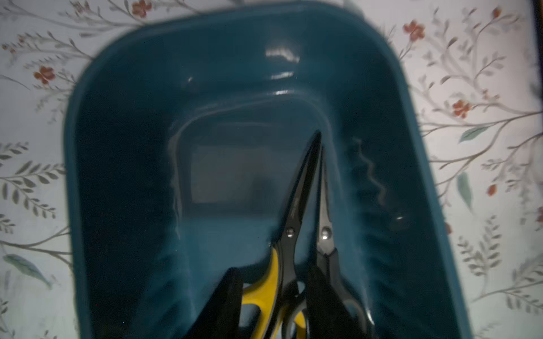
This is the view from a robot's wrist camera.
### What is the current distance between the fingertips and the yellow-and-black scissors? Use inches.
2 inches

